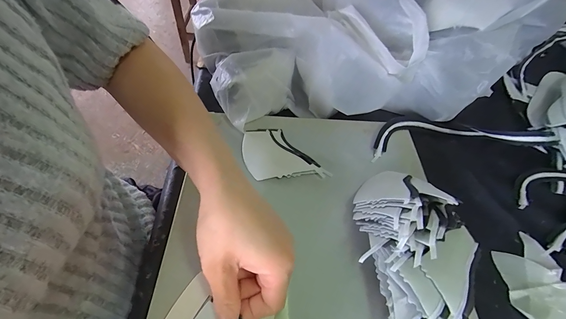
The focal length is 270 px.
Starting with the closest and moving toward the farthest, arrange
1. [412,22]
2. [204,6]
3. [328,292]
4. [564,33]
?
[328,292]
[412,22]
[204,6]
[564,33]

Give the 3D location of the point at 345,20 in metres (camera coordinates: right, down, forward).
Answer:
(0.080, -0.179, 0.342)

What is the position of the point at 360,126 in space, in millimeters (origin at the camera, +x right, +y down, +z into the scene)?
(109, -46, 373)

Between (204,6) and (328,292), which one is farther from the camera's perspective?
(204,6)

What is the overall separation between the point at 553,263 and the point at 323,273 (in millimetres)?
252

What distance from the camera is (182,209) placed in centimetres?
28.1

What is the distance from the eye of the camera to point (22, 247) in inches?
5.25

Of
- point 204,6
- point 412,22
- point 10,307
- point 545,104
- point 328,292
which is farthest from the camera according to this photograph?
point 545,104

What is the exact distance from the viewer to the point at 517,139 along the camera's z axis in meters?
0.344

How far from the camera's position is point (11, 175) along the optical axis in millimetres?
131

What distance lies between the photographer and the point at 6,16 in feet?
0.480

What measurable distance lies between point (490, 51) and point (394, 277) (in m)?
0.295

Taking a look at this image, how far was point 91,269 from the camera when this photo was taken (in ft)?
0.707

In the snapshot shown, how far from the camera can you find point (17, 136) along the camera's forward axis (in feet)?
0.440

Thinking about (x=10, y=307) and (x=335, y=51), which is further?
(x=335, y=51)

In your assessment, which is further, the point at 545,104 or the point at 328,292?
the point at 545,104

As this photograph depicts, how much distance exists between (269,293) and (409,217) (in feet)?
0.418

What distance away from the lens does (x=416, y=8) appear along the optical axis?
0.288 metres

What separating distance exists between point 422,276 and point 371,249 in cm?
4.2

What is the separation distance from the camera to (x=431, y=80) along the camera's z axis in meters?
0.341

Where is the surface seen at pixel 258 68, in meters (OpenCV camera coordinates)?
(-0.032, -0.118, 0.345)

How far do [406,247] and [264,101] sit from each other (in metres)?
0.243

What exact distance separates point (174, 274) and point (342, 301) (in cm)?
15.5
